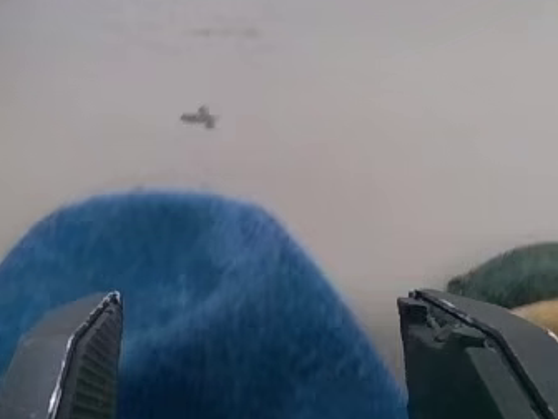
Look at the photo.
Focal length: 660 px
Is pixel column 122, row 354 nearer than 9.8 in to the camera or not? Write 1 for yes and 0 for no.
1
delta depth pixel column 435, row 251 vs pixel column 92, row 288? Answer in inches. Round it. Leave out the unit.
1
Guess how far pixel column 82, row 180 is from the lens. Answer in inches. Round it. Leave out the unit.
6
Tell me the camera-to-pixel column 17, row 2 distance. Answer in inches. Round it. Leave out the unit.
7
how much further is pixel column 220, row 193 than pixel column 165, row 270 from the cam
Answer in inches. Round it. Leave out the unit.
1
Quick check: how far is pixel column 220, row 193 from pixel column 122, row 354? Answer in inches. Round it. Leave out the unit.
2
